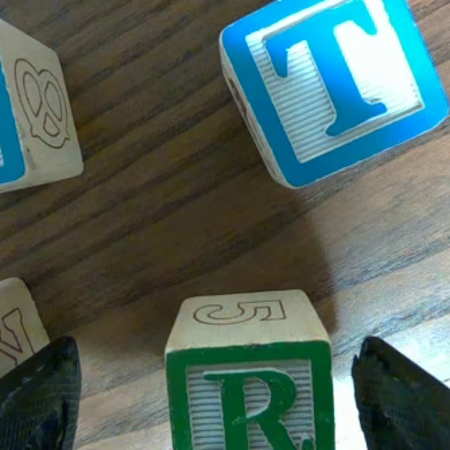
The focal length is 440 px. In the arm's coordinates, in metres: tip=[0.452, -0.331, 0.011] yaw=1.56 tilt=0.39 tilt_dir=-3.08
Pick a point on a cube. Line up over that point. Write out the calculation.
Cube: pixel (247, 349)
Spot straight below the gripper: (209, 362)
Offset right in the picture ≈ 0.008 m
Offset up in the picture ≈ 0.010 m
Picture right, in the arm's axes = (cos(yaw), sin(yaw)) = (cos(1.56), sin(1.56)) = (0.011, 1.000)
Picture up, in the arm's axes = (-sin(yaw), cos(yaw)) = (-1.000, 0.011)
Move = offset right × picture right + offset up × picture up = 0.008 × (0.011, 1.000) + 0.010 × (-1.000, 0.011) = (-0.010, 0.008) m
Goal = tip + move = (0.452, -0.331) + (-0.010, 0.008) = (0.442, -0.323) m
Length of the move = √((-0.010)² + 0.008²) = 0.013 m
Lined up to begin with (within 0.02 m)? 0.013 < 0.02, so yes
